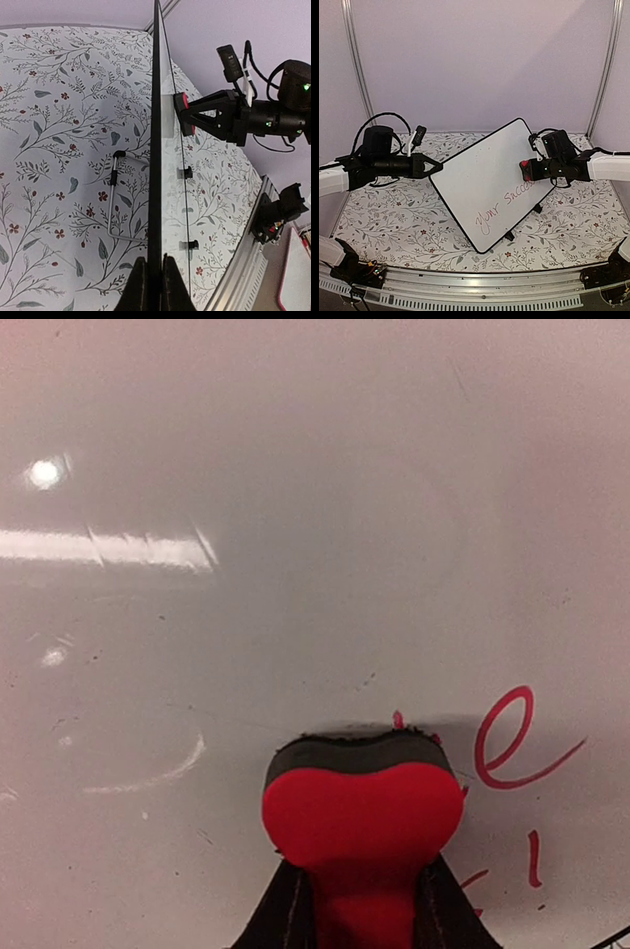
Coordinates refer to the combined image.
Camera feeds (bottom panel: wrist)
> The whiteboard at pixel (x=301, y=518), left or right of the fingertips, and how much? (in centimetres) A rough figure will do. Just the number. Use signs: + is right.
-1
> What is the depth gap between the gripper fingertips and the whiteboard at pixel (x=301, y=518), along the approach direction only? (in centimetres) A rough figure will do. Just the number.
2
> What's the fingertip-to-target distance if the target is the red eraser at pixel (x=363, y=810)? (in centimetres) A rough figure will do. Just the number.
3
